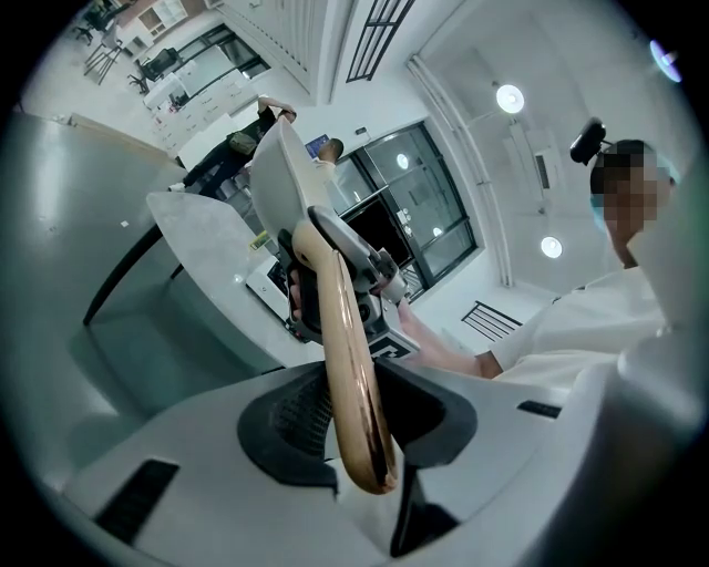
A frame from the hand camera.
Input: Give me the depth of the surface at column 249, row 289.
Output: 52.7 centimeters
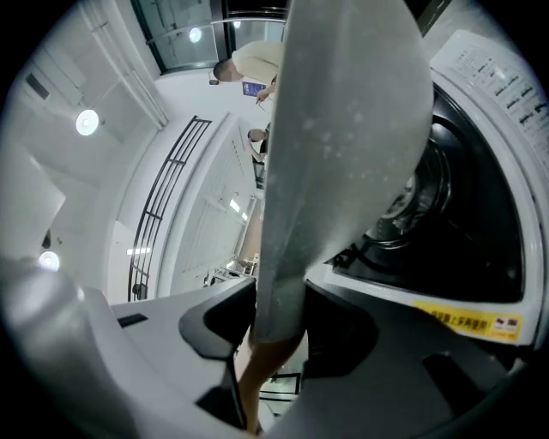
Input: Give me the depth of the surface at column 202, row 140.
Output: 233.9 centimeters
